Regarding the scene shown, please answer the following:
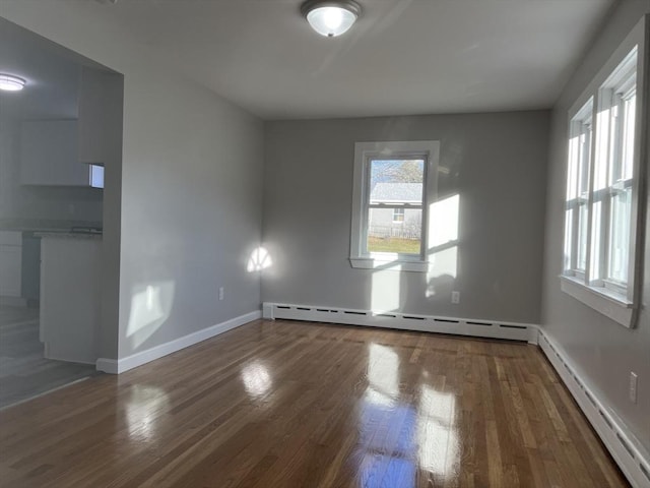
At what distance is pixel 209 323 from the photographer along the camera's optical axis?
174 inches

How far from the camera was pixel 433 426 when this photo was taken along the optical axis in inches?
99.3

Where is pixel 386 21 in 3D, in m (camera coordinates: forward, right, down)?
(2.80, 0.37, -1.34)

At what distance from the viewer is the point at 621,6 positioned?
2.45 meters

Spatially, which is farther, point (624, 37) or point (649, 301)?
point (624, 37)

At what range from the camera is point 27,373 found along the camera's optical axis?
10.5 feet

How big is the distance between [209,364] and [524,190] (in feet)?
11.3

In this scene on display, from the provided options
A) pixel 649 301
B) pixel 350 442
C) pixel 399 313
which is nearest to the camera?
pixel 649 301

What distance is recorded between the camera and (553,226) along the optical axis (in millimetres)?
4234

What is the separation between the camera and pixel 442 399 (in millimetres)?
2955

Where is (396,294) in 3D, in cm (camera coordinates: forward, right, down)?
(509, 79, 55)

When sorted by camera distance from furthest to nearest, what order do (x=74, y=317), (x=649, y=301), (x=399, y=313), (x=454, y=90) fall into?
(x=399, y=313) → (x=454, y=90) → (x=74, y=317) → (x=649, y=301)

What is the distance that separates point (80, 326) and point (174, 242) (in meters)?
0.93

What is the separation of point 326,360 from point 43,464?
2.15m

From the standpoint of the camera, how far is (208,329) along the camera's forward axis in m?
4.38

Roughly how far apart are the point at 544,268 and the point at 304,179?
2.73m

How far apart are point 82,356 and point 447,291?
3453 mm

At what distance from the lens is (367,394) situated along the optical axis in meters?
2.98

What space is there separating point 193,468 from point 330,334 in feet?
9.19

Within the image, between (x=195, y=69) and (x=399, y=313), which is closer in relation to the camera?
(x=195, y=69)

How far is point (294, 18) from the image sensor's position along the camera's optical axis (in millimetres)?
2807

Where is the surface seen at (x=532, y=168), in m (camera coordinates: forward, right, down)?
(4.66, 2.09, -0.76)

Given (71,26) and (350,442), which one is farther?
(71,26)
